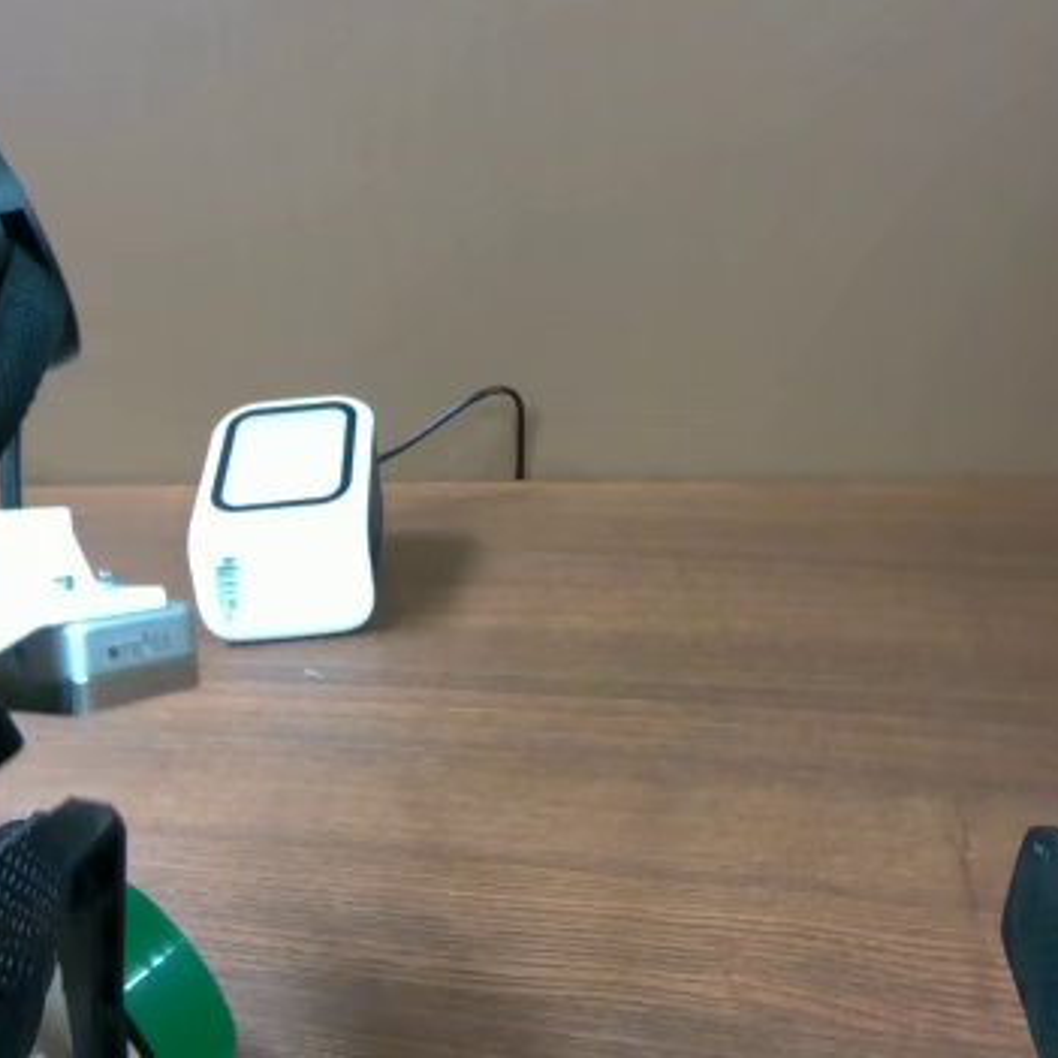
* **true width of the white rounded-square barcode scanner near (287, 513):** 9 cm
